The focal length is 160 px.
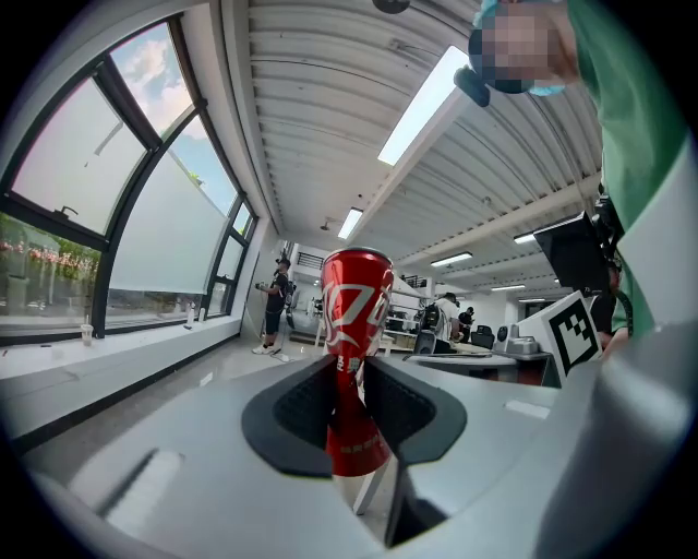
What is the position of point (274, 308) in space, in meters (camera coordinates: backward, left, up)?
(-2.517, 1.210, -0.503)

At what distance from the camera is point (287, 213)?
353.5 centimetres

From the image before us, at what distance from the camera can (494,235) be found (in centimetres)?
254.1

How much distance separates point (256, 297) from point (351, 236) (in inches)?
94.68

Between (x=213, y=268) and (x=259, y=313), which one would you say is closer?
(x=213, y=268)

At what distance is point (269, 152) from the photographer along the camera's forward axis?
1830mm

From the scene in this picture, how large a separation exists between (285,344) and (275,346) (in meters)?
0.412

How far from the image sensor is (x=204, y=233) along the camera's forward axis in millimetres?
1726

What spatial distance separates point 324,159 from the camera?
190.5 cm

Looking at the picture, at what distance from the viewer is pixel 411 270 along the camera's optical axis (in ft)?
15.067

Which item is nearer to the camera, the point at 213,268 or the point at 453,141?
the point at 453,141

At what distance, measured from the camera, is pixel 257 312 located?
3.048 m

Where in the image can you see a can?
(357, 296)

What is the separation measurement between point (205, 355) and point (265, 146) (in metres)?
2.911

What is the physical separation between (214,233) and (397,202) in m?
2.846

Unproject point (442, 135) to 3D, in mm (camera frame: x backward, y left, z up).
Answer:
(-1238, -949, 1443)

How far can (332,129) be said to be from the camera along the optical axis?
144.4 centimetres
